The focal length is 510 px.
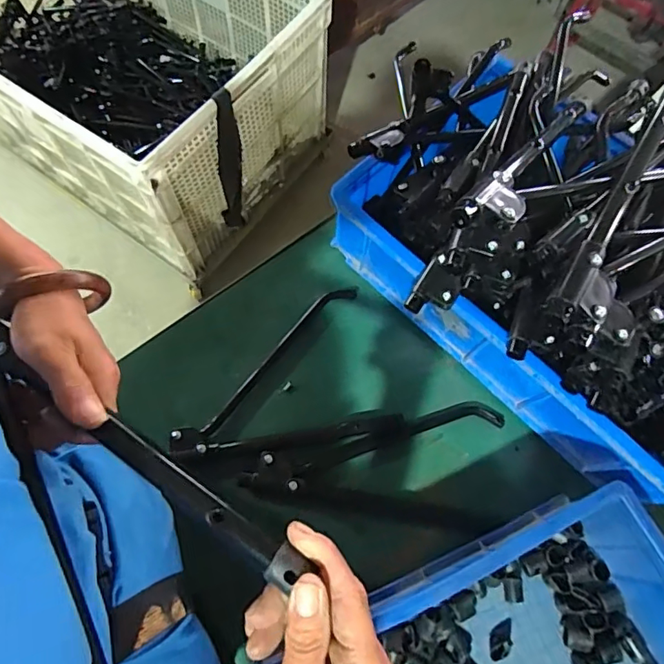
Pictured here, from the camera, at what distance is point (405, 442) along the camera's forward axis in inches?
26.72

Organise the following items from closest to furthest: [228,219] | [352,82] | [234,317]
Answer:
[234,317] < [228,219] < [352,82]

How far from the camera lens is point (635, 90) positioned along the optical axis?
2.073 ft

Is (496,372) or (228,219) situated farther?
(228,219)

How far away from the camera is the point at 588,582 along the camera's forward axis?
61.8 centimetres

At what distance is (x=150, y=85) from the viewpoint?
156.9cm

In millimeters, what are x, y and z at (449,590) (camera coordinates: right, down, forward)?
(105, 228, 499)

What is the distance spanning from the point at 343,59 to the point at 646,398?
1673 millimetres

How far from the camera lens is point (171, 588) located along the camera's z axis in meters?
0.433

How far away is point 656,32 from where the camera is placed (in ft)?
5.886

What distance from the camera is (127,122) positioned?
59.61 inches

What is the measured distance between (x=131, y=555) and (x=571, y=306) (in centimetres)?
39.5

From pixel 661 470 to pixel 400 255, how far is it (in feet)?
1.122

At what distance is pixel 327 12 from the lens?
1.200 m

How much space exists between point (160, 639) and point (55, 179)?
1584 mm

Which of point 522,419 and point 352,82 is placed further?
point 352,82

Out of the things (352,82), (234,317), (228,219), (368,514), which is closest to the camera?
(368,514)

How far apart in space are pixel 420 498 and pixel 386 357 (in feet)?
0.594

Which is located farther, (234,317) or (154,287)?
(154,287)

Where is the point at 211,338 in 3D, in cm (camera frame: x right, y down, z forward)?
(-16.7, 0.3, 70.5)

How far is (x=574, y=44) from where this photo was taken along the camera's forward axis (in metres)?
1.890

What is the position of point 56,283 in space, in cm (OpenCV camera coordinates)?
(-18.7, -3.5, 33.9)

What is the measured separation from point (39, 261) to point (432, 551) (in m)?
0.531
